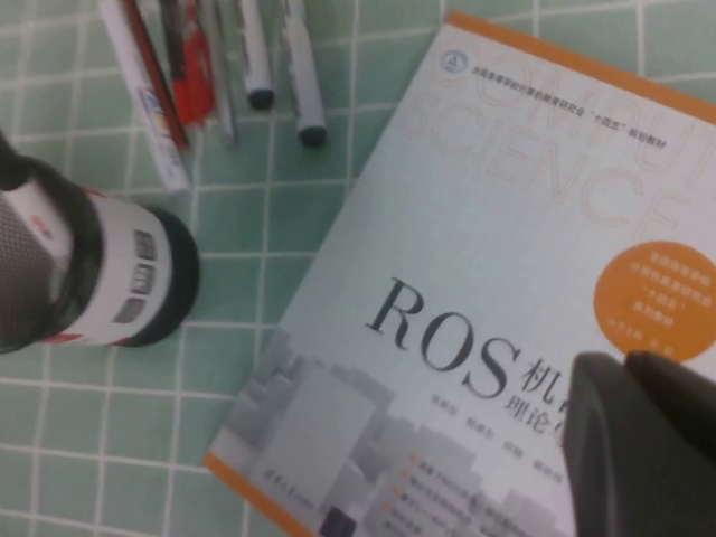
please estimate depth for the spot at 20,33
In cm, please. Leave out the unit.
46.5

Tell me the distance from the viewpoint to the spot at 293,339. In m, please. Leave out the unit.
0.351

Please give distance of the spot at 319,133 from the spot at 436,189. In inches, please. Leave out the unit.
3.0

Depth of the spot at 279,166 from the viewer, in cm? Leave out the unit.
38.0

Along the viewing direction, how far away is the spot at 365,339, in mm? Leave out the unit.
336

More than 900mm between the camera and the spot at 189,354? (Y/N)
N

